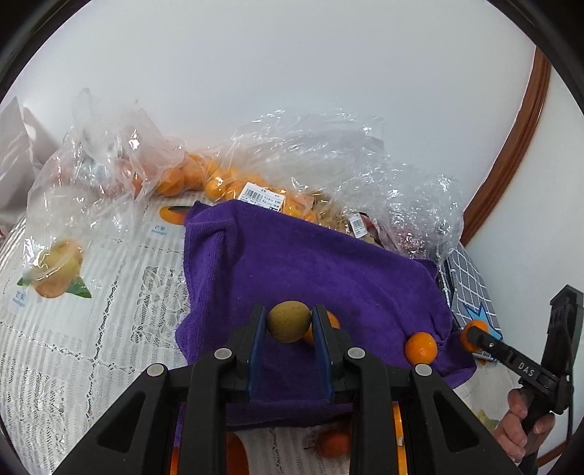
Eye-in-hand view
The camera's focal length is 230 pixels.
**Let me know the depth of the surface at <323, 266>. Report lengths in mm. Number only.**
274

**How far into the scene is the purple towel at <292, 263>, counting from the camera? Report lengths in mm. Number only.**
252

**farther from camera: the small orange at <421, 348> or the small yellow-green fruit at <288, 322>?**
small orange

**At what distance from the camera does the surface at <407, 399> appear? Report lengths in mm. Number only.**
61

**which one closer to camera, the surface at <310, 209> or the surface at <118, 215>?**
surface at <118, 215>

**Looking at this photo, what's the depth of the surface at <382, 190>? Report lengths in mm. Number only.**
366

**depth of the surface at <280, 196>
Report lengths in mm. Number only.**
301

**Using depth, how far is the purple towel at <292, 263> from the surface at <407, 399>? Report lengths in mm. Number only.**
200

